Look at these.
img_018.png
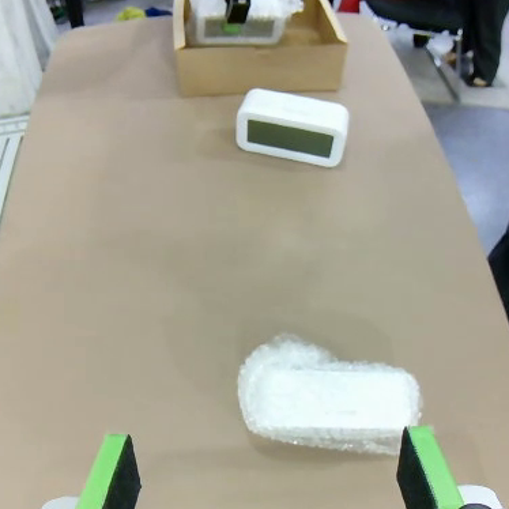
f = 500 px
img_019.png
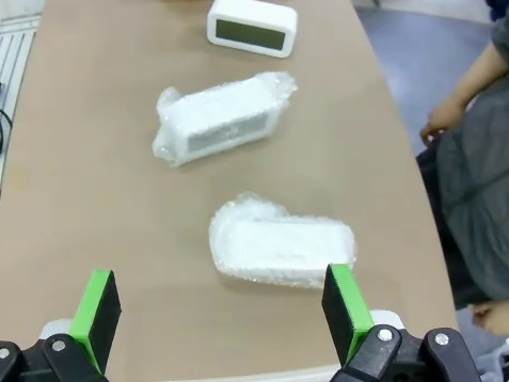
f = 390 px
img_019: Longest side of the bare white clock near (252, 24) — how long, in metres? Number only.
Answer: 0.138
